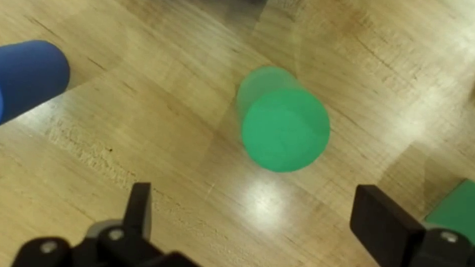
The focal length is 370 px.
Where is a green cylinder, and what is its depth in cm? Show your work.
Position in the image: (281, 112)
Endpoints: (247, 153), (307, 90)
Size in the image = √((307 - 247)² + (153 - 90)²) = 87 px
Real size ≈ 3.7 cm
Distance from the camera = focal length × real size / size in the image = 370 × 3.7 / 87 = 15.7 cm
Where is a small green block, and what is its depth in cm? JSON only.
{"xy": [469, 212], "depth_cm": 22.1}
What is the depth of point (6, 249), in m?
0.308
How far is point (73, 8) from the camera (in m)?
0.230
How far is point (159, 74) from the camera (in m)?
0.238
